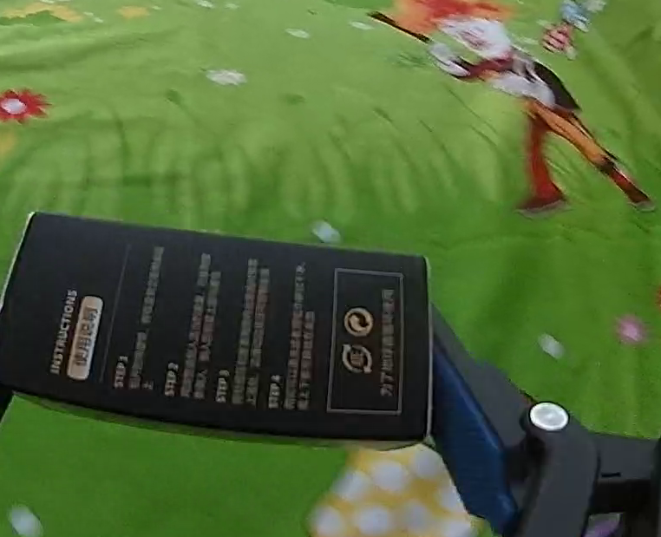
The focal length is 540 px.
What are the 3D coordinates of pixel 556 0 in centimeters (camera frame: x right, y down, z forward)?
(21.1, -21.7, 39.8)

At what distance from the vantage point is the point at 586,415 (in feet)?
0.72

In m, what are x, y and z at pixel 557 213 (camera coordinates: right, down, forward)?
(0.130, -0.025, 0.284)

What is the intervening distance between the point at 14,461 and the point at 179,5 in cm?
31.9

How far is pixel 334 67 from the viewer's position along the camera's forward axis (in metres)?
0.32

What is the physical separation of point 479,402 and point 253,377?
39 mm

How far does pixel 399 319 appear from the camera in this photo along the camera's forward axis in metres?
0.10

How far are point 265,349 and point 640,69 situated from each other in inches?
16.11

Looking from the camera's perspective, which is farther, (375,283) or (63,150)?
(63,150)

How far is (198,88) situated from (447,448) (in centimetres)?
25.7

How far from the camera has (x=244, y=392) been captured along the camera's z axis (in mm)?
90

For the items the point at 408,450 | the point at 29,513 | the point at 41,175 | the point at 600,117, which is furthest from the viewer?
the point at 600,117

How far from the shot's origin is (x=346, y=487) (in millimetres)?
186

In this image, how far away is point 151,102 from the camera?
0.904ft

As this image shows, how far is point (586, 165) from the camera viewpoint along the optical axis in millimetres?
316

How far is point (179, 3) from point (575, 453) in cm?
37.5

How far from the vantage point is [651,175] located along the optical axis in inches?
12.57

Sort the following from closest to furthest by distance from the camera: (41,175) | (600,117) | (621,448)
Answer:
(621,448) → (41,175) → (600,117)

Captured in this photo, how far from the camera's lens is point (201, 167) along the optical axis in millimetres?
255

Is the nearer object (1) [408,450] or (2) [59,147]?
(1) [408,450]

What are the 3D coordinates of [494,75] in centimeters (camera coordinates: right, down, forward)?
(12.1, -13.0, 35.2)

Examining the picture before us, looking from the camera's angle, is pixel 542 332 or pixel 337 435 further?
pixel 542 332

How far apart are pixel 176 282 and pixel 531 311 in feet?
0.64
